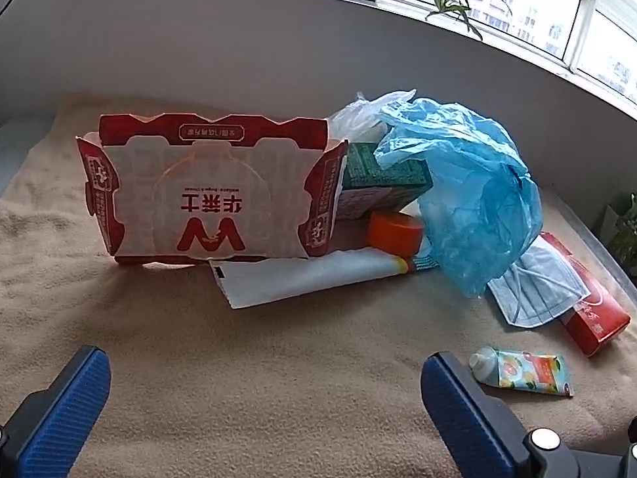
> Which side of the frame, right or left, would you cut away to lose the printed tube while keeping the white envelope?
right
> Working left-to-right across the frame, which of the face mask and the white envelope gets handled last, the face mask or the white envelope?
the face mask
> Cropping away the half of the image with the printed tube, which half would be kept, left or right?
left
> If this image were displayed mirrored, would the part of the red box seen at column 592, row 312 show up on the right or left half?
left
